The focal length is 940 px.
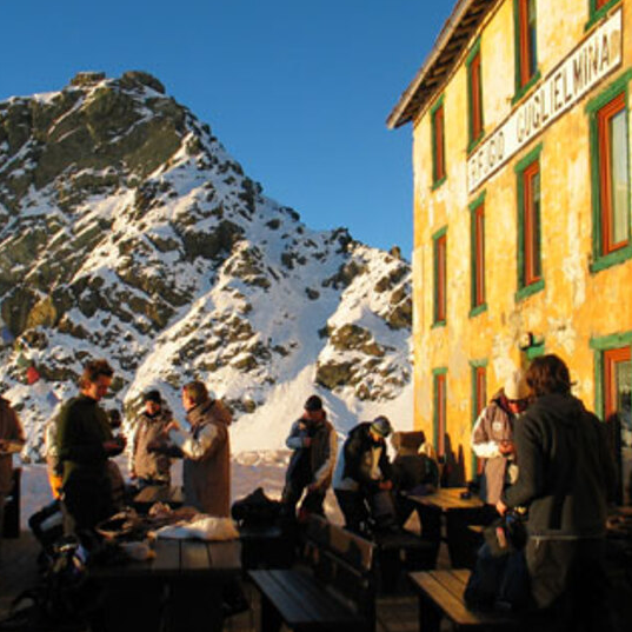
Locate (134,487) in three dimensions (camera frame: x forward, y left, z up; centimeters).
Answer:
(1077, 209, -198)

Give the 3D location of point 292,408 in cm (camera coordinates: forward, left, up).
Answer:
(7884, 198, -783)

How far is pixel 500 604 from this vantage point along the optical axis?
509 cm

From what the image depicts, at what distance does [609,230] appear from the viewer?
1025cm

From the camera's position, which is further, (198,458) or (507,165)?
(507,165)

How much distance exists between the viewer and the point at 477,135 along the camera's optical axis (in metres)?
15.0

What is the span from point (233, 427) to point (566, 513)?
231ft

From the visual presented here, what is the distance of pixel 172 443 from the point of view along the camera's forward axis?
26.8 ft

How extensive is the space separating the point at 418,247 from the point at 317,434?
31.7 feet

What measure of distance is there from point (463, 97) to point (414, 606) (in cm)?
1002

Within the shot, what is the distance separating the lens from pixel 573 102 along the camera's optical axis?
1092 centimetres

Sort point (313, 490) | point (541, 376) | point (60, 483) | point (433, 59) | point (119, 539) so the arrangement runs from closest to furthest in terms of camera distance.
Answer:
point (541, 376) → point (119, 539) → point (60, 483) → point (313, 490) → point (433, 59)

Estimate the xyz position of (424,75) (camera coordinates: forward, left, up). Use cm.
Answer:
(1667, -192, 425)

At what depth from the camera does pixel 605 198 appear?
10326 mm

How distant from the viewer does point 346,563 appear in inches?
216

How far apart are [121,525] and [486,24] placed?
420 inches

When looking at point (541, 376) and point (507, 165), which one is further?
point (507, 165)

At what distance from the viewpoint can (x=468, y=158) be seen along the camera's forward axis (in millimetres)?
15161

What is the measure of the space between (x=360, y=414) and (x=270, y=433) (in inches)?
308

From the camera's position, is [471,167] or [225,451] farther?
[471,167]

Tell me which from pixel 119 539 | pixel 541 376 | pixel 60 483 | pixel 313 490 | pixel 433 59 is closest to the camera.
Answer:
pixel 541 376

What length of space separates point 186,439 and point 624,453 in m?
4.73

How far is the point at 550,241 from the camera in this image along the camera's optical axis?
11.6 meters
